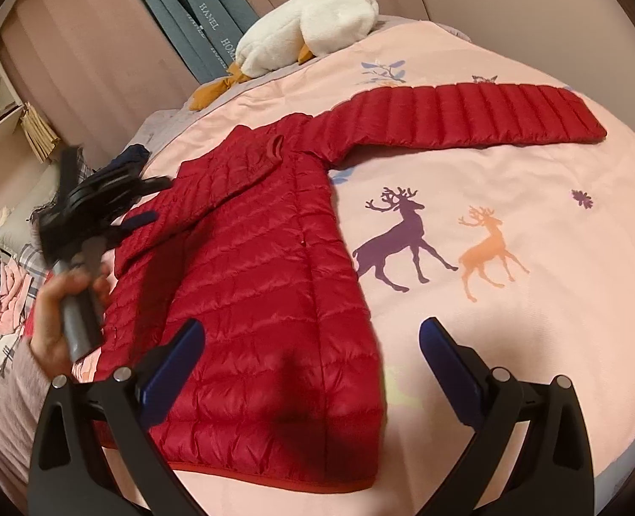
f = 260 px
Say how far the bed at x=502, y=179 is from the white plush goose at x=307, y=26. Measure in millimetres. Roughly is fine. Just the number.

661

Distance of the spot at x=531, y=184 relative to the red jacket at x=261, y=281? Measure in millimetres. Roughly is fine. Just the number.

270

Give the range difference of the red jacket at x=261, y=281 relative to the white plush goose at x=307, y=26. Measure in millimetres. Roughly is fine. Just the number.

-276

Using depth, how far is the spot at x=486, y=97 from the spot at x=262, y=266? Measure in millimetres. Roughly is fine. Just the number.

342

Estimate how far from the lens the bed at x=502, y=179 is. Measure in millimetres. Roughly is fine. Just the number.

196

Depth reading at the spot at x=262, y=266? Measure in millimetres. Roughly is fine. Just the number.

235

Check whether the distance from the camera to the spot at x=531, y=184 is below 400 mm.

yes

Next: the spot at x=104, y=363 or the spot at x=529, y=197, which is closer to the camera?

spot at x=529, y=197

